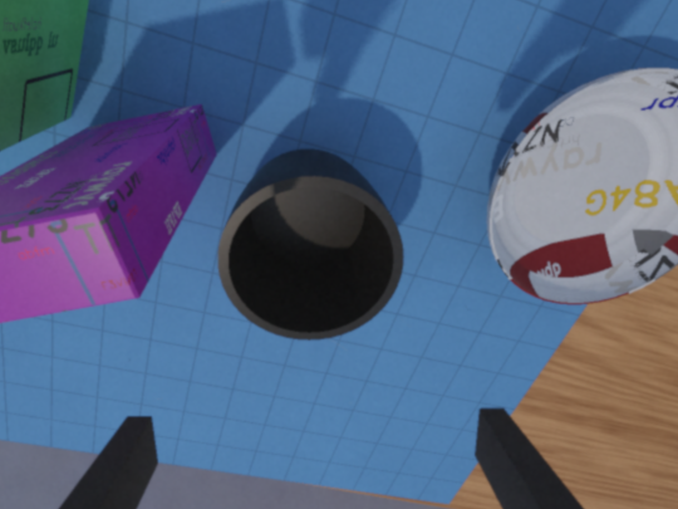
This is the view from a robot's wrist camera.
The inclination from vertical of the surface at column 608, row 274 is 36 deg.
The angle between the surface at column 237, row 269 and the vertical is 2 deg.
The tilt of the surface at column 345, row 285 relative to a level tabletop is 85 deg.
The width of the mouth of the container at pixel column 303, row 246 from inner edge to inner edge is 7.0 centimeters.
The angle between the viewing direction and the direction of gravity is 28 deg.
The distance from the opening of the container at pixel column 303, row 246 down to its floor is 5.7 centimeters.
